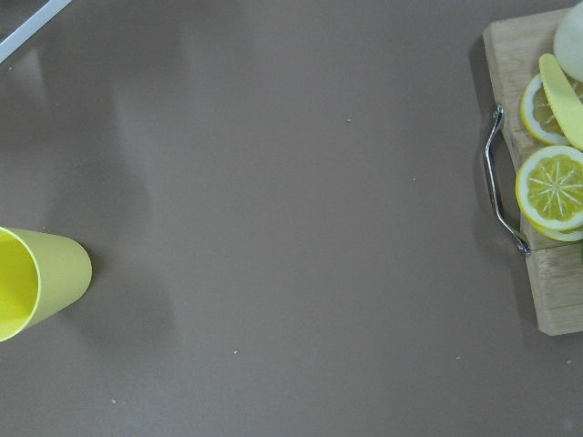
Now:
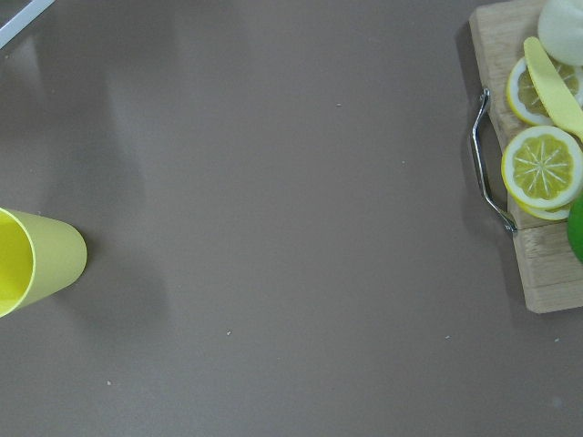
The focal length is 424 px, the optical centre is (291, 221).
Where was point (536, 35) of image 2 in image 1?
[551, 51]
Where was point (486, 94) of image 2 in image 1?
[500, 111]
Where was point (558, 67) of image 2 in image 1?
[574, 85]
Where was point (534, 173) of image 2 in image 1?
[549, 194]
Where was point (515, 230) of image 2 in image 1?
[528, 251]
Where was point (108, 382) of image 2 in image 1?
[113, 401]
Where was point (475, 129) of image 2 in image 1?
[488, 147]
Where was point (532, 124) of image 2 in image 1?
[547, 143]
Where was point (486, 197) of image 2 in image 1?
[499, 216]
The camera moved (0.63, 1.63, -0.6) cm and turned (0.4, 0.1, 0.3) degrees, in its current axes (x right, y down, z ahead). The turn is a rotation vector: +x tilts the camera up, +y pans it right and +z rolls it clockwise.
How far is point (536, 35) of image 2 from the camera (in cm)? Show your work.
Match in image 1: (551, 51)
Lens distortion: small
Without the rotation = (551, 51) rotated by (-0.4, -0.1, -0.3) degrees = (548, 53)
Parallax in y = 53 − 35 = 18 px
Pixels from centre = 53 − 221 = -168 px
Depth = (focal length × move down − pixels from centre × move ahead) / parallax = (424 × 1.63 − (-168) × (-0.6)) / 18 = (691.12 − 100.8) / 18 = 590.32 / 18 = 32.8 cm
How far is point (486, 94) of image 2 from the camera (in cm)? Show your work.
Match in image 1: (500, 111)
Lens distortion: small
Without the rotation = (500, 111) rotated by (-0.4, -0.1, -0.3) degrees = (498, 113)
Parallax in y = 113 − 94 = 19 px
Pixels from centre = 113 − 221 = -108 px
Depth = (focal length × move down − pixels from centre × move ahead) / parallax = (424 × 1.63 − (-108) × (-0.6)) / 19 = (691.12 − 64.8) / 19 = 626.32 / 19 = 33.0 cm
